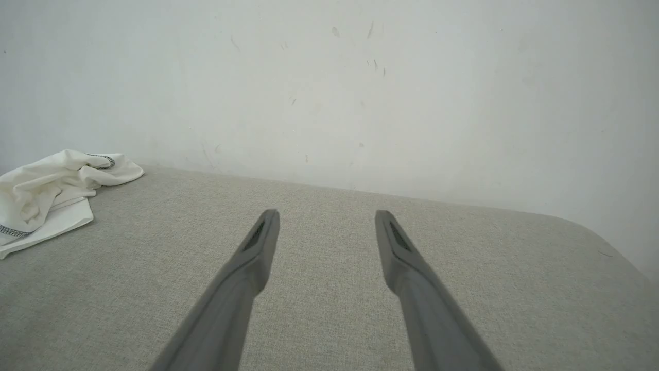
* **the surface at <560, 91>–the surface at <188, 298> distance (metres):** 0.663
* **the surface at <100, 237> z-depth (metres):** 0.313
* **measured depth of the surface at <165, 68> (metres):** 0.553
